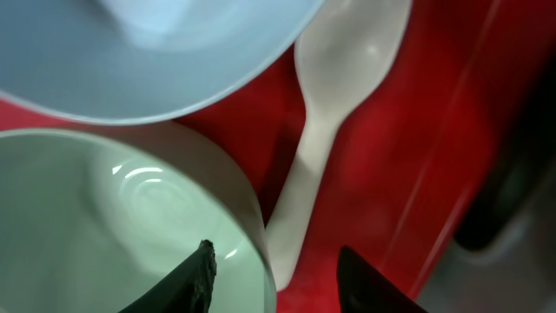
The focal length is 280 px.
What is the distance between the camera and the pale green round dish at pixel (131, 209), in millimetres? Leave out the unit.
137
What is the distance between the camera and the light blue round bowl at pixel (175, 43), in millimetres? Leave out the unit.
101
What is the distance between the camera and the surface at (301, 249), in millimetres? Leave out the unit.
142
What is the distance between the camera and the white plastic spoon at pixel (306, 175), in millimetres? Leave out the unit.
112
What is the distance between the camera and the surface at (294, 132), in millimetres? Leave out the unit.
114
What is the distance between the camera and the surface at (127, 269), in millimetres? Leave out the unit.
142
